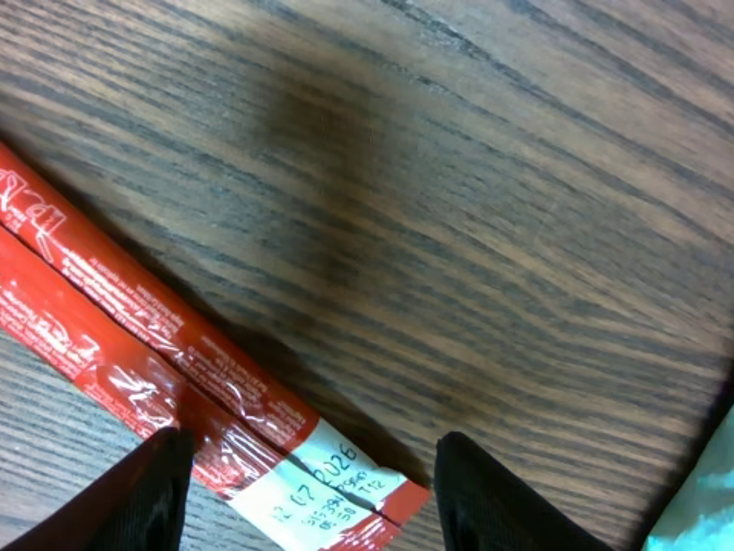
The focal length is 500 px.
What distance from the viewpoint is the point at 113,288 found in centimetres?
9.0

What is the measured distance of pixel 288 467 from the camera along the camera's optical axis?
102 mm

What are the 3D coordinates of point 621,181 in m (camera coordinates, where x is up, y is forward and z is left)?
(0.017, 0.097, -0.047)

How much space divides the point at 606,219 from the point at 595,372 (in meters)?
0.032

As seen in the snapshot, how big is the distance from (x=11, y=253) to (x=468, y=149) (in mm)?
87

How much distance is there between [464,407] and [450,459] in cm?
2.2

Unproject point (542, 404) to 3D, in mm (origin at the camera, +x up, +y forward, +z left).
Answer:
(-28, 110, -37)

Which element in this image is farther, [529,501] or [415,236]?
[415,236]

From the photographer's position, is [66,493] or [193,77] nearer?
[193,77]

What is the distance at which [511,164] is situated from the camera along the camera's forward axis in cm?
9.4

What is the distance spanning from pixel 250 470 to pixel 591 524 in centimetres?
8.0

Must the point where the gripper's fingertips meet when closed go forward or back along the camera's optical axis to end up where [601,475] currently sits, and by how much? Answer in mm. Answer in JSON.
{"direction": "forward", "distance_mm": 22}

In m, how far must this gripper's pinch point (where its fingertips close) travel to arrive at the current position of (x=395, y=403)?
0.022

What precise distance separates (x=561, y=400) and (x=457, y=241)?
0.139 ft

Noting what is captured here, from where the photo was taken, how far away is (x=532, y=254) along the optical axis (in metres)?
0.100

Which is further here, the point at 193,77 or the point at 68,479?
the point at 68,479

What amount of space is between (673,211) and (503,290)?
34 mm

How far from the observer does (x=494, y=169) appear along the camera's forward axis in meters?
0.094

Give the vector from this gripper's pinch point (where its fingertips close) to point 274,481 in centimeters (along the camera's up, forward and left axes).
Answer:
(-0.9, 0.8, 0.9)

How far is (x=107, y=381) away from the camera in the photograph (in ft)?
0.307

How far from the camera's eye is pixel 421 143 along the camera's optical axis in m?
0.092

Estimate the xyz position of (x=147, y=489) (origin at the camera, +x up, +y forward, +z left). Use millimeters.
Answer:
(-32, 71, 33)

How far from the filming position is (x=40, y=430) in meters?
0.103

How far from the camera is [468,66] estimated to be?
8.9cm

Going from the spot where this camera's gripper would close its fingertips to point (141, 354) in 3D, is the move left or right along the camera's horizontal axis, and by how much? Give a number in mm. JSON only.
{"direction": "left", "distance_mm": 34}
